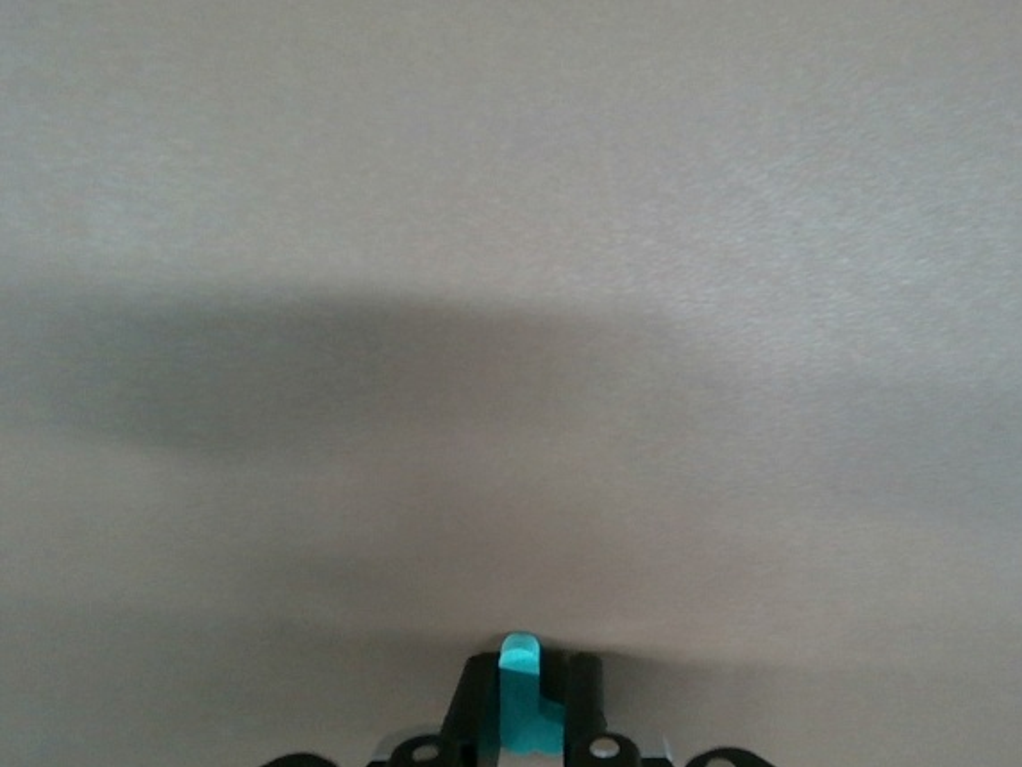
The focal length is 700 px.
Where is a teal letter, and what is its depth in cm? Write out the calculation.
Location: (522, 703)
Opposite edges: (529, 635), (532, 753)
Apparent size = sqrt((532 - 529)^2 + (753 - 635)^2) = 118 px
Physical size ≈ 2.6 cm
Depth = focal length * physical size / apparent size = 700 * 2.6 / 118 = 15.4 cm
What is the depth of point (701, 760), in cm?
11.3
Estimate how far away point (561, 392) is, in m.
0.147
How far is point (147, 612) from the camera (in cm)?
15.3
